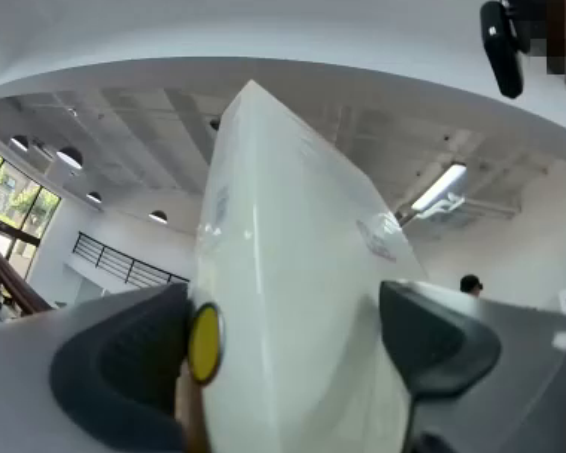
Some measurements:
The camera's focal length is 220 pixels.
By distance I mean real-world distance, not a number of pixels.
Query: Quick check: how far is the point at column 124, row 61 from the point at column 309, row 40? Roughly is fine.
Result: 41 in
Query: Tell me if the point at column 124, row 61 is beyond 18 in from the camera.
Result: Yep
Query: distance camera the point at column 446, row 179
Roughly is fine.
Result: 94 in
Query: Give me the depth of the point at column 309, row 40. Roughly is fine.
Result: 30 in
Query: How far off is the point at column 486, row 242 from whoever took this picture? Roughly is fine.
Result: 128 in
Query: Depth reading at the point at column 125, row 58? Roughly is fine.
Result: 34 in
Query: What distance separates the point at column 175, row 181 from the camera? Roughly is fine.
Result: 230 in
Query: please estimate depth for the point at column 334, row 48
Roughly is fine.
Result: 29 in
